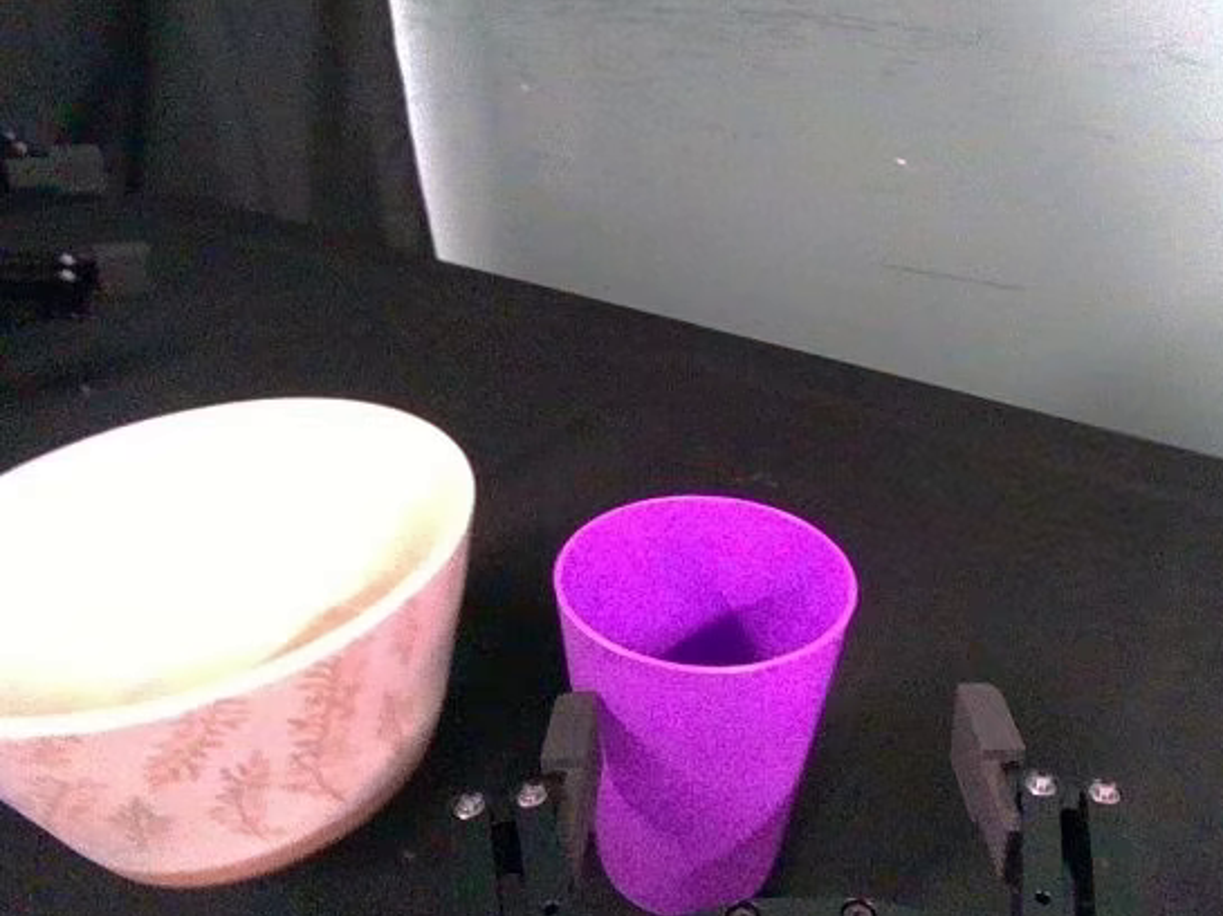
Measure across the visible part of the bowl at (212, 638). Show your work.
Real size ≈ 13.5 cm
Edges: (237, 402), (237, 881)
Size in pixels = 881 - 402 = 479 px
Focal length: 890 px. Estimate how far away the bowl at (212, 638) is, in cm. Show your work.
Distance = focal length · real size / size in pixels = 890 · 13.5 / 479 = 25.1 cm
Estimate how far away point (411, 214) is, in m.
0.930
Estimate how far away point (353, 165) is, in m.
0.911
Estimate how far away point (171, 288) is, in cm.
57.9
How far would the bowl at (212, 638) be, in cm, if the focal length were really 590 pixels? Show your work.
Distance = focal length · real size / size in pixels = 590 · 13.5 / 479 = 16.6 cm
